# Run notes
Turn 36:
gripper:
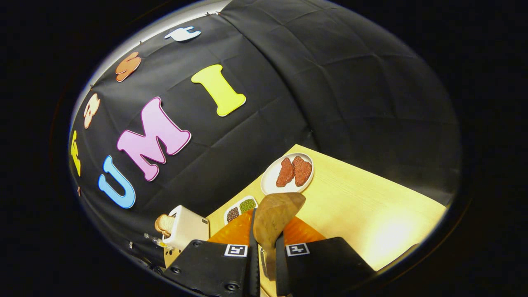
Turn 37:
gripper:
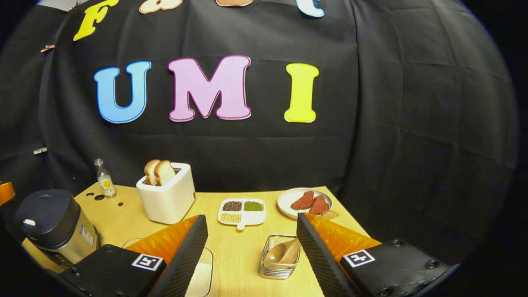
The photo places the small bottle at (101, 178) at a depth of 51.0 cm.
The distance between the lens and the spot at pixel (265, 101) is 76.6 cm.
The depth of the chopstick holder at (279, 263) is 28.8 cm.
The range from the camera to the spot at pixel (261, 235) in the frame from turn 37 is 46.9 cm.
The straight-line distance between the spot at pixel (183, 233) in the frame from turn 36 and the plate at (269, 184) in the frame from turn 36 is 38.1 cm.
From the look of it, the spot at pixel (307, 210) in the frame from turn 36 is 29.1 cm from the camera.
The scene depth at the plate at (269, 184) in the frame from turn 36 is 45.5 cm.
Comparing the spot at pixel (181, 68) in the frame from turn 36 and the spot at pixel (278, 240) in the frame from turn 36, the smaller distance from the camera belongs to the spot at pixel (278, 240) in the frame from turn 36.
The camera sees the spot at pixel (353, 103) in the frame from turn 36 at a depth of 51.3 cm.
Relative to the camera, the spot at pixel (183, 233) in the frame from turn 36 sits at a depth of 30.0 cm.
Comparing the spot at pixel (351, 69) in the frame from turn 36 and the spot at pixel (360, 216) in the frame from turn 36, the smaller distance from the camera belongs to the spot at pixel (360, 216) in the frame from turn 36.
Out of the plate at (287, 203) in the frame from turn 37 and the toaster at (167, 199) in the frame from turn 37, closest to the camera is the toaster.
